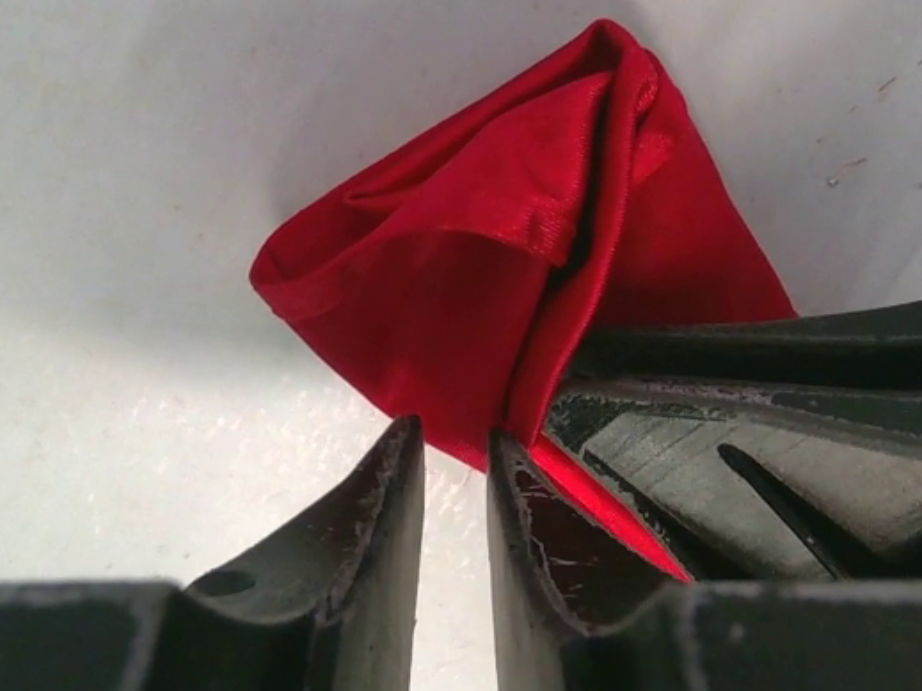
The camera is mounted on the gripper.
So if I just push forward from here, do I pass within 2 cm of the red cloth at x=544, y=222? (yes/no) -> No
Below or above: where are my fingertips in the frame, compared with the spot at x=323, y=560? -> Above
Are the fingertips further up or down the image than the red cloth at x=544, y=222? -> Down
